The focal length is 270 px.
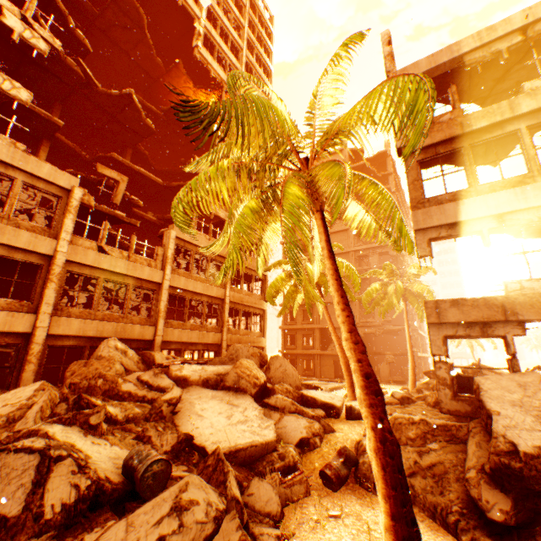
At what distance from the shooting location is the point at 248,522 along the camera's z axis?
470cm

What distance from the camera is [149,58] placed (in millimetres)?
21172

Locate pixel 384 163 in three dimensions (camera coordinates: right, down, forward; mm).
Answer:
(17312, -16282, 41188)

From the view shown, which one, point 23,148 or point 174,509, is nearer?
point 174,509

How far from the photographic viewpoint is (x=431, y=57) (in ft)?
33.0

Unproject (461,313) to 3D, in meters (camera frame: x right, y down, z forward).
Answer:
(5.36, 1.20, 7.57)

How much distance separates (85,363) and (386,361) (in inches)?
1088

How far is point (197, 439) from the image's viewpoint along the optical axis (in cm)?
689

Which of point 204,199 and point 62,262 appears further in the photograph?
point 62,262

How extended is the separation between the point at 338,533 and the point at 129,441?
451 cm

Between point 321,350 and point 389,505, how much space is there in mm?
32446

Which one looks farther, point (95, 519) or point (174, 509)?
point (95, 519)

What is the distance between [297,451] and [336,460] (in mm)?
1222

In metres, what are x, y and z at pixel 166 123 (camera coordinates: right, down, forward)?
(-8.99, -12.73, 23.48)

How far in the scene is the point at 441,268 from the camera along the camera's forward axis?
6925cm

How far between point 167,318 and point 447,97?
1135 inches

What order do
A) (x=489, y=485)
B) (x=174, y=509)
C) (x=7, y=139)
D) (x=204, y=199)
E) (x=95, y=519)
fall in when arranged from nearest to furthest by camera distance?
1. (x=174, y=509)
2. (x=95, y=519)
3. (x=489, y=485)
4. (x=204, y=199)
5. (x=7, y=139)

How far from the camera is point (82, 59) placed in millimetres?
17812

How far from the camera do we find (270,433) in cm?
743

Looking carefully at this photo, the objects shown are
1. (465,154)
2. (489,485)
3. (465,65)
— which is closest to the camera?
(489,485)

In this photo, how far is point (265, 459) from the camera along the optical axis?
690 centimetres

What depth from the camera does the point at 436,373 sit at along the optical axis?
300 inches

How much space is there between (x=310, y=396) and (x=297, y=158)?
29.4 ft
